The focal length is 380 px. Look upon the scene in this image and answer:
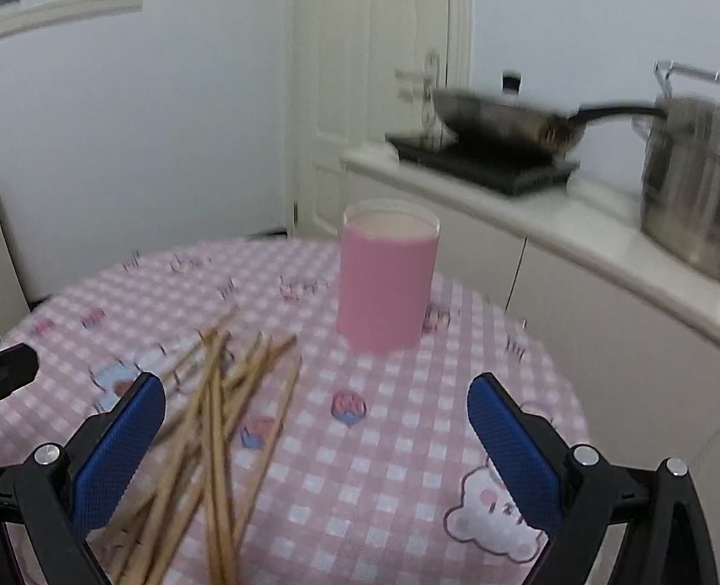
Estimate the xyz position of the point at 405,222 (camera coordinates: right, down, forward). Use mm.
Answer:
(41, -62, 336)

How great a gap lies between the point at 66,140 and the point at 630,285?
1721mm

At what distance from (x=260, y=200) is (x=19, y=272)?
1226 millimetres

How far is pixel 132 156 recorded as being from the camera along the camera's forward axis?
128.6 centimetres

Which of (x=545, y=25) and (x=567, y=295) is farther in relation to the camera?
(x=545, y=25)

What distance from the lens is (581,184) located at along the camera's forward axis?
70.4 centimetres

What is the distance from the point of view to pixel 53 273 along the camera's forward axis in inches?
49.16

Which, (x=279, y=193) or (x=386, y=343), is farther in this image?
(x=279, y=193)

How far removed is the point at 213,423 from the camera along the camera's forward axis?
0.757 feet

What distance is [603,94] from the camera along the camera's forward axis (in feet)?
2.134

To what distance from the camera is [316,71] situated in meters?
1.371

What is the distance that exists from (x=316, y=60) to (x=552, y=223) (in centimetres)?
130.8

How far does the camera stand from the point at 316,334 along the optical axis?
0.342 m

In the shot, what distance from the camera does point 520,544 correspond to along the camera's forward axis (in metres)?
0.178

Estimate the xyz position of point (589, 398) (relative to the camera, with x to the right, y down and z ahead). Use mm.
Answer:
(318, 147, 434)

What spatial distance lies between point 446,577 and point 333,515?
0.078 m
